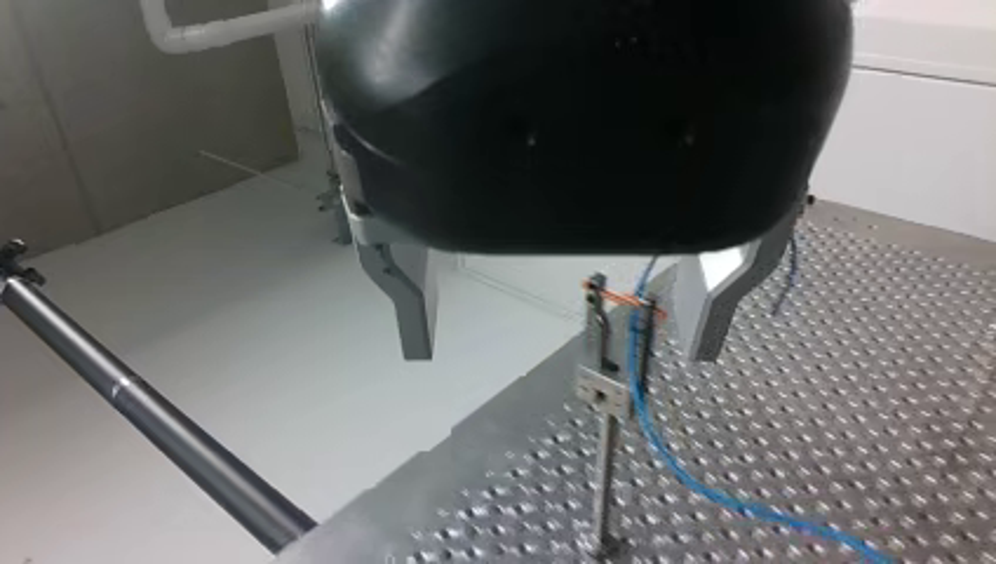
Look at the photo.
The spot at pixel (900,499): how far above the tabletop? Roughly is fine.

It's 0 centimeters up.

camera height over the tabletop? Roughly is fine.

The camera is at 32 centimeters.

